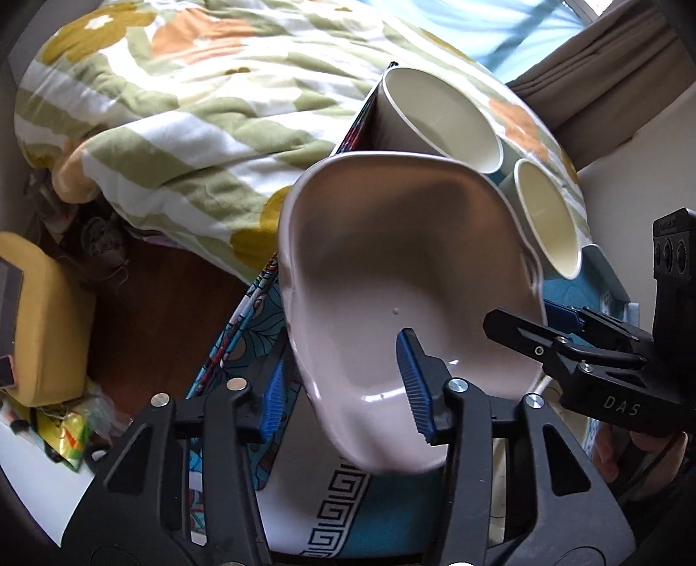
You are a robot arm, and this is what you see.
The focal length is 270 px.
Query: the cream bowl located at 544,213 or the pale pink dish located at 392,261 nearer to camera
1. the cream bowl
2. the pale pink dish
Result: 2
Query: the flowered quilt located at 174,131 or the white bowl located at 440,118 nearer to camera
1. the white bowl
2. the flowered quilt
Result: 1
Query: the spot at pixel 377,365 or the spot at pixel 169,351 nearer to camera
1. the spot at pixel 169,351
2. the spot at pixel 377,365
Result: 2
